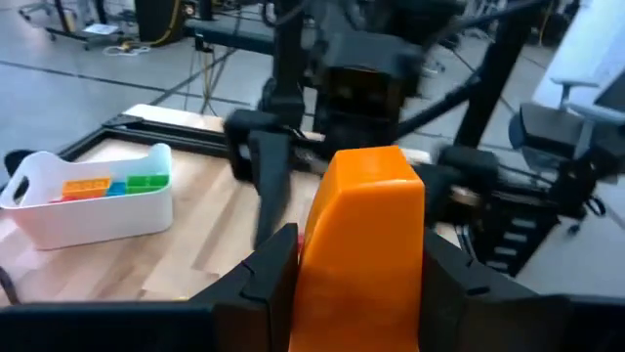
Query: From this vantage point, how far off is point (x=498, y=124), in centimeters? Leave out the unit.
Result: 295.3
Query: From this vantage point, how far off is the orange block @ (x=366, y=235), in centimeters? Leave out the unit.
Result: 7.7
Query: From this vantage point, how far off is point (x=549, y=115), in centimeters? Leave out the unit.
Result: 196.0
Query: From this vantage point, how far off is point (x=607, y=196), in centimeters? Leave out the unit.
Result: 245.9
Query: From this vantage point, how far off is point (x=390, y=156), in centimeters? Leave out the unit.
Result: 9.0
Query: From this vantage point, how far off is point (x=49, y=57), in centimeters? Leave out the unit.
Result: 357.4
